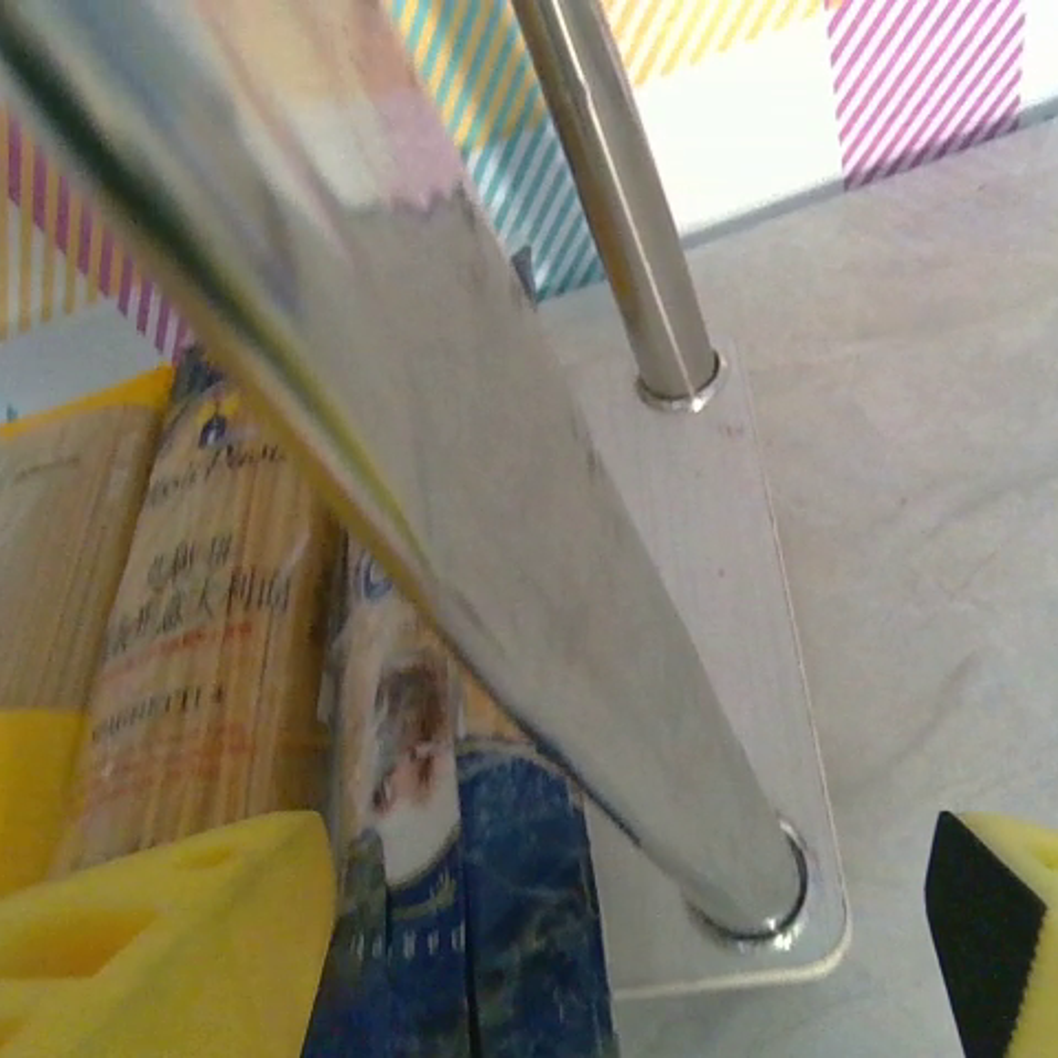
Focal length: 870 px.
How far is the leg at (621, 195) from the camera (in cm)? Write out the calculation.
Physical size ≈ 2.0 cm
Edge pixels: (585, 208), (660, 183)
Size in pixels = sqrt((660 - 585)^2 + (208 - 183)^2) = 79 px
Distance from the camera = focal length * physical size / size in pixels = 870 * 2.0 / 79 = 22.0 cm
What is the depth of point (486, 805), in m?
0.19
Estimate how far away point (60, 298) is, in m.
0.40
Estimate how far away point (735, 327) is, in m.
0.39
